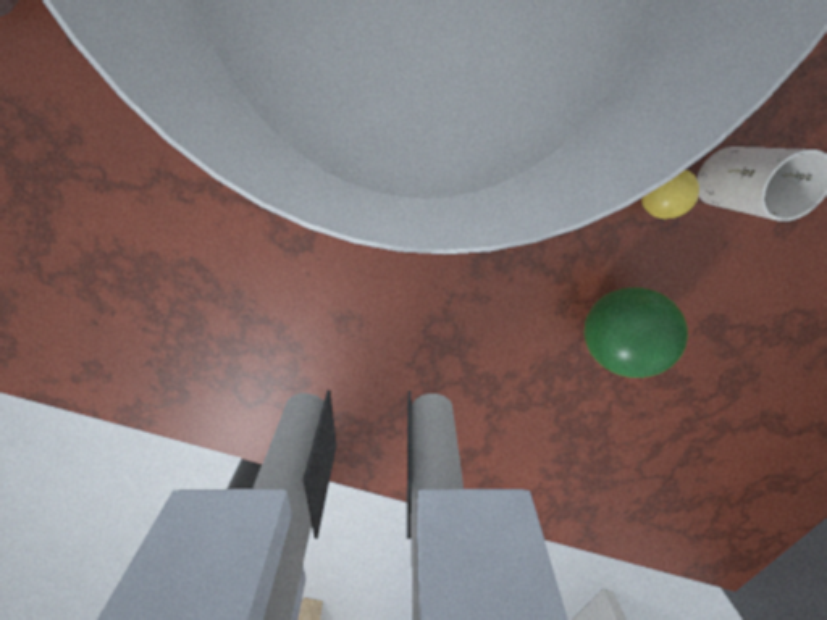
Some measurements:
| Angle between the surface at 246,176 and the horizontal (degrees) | 90° |
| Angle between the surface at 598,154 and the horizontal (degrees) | 90° |
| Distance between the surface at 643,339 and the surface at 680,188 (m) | 0.085 m |
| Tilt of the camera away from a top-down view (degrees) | 25° |
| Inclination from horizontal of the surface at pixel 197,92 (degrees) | 90° |
